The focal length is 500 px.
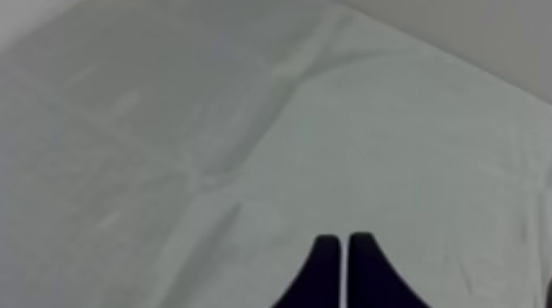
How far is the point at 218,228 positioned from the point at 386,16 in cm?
41.8

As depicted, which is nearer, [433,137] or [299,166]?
[299,166]

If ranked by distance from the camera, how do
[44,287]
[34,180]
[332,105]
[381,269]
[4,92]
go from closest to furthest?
1. [381,269]
2. [44,287]
3. [34,180]
4. [4,92]
5. [332,105]

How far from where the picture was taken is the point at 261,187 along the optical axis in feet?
1.29

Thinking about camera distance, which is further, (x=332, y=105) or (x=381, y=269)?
(x=332, y=105)

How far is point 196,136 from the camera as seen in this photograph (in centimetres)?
42.1

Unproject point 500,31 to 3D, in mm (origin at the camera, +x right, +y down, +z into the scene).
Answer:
(295, -161, 600)

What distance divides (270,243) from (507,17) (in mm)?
453

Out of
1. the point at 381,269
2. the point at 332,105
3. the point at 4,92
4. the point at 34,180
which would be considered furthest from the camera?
the point at 332,105

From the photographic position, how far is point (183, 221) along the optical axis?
352mm

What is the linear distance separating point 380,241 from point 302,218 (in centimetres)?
6.3

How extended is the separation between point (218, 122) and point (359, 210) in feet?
0.47

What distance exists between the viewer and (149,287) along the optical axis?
1.005 feet

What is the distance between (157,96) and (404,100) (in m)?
0.26

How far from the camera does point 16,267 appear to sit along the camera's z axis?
0.29m

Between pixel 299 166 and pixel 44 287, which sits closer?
pixel 44 287

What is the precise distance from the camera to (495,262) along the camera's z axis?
38.5cm

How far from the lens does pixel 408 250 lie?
14.88 inches

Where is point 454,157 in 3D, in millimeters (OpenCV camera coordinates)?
(176, 4, 477)

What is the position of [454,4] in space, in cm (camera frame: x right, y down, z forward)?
(23.0, -19.5, 60.3)

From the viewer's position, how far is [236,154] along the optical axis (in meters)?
0.41

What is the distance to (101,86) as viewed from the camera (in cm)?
43.8

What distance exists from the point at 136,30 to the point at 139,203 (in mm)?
236
